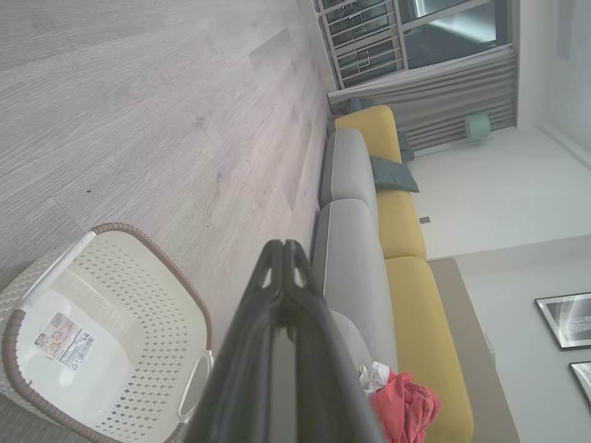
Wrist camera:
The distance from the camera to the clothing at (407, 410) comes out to 0.7 metres.
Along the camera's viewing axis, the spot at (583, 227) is 2.5 metres out.
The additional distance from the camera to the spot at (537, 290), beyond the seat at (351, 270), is 1.0 metres.
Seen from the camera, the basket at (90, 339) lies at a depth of 0.5 metres.
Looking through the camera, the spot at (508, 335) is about 2.3 metres away.
